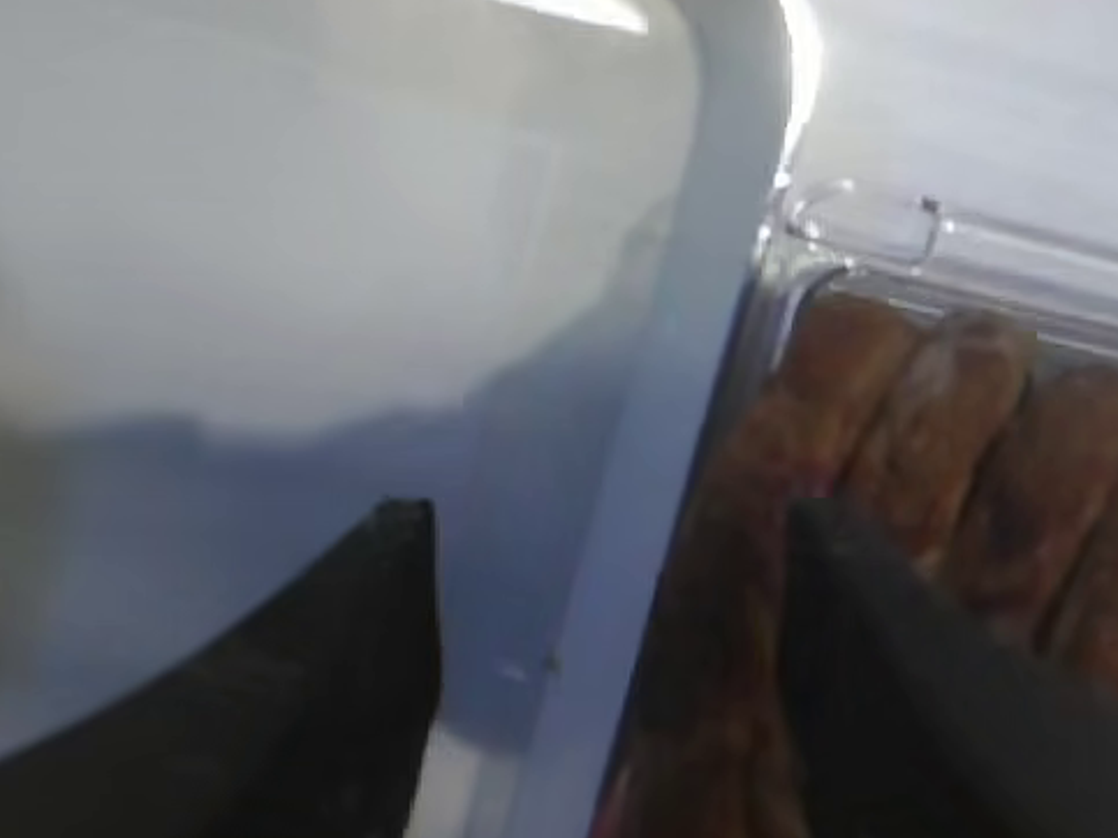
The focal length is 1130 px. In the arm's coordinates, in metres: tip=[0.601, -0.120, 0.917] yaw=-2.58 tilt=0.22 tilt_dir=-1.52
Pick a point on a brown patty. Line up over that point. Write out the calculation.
Brown patty: pixel (714, 596)
Going straight down, the gripper lands at: (561, 400)
Offset right in the image ≈ 0.015 m
Offset up in the image ≈ -0.010 m
Image right, in the arm's axes = (cos(yaw), sin(yaw)) = (cos(-2.58), sin(-2.58)) = (-0.846, -0.533)
Image up, in the arm's axes = (-sin(yaw), cos(yaw)) = (0.533, -0.846)
Move = offset right · image right + offset up · image up = 0.015 · (-0.846, -0.533) + (-0.010) · (0.533, -0.846) = (-0.018, 0.000) m
Target = tip + move = (0.601, -0.120) + (-0.018, 0.000) = (0.583, -0.120) m
Distance to move = √((-0.018)² + 0.000²) = 0.018 m
Already lined up (within 0.02 m)? 0.018 < 0.02, so yes
